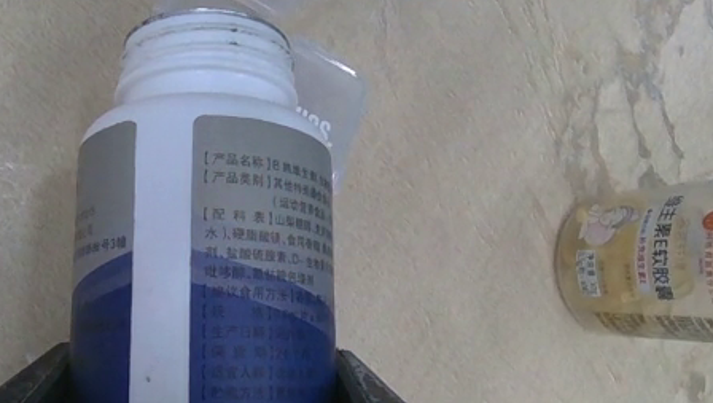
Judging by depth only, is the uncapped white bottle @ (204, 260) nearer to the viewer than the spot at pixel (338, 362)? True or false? true
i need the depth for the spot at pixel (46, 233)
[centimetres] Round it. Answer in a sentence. From the lens, the spot at pixel (46, 233) is about 16 centimetres away.
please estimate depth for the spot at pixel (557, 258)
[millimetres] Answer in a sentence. From the lens, the spot at pixel (557, 258) is about 252 millimetres away.
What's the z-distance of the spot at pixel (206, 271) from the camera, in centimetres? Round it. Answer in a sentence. The spot at pixel (206, 271) sits 11 centimetres from the camera.
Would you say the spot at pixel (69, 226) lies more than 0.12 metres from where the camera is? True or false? true
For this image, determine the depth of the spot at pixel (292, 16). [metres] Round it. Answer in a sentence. The depth of the spot at pixel (292, 16) is 0.20 metres.
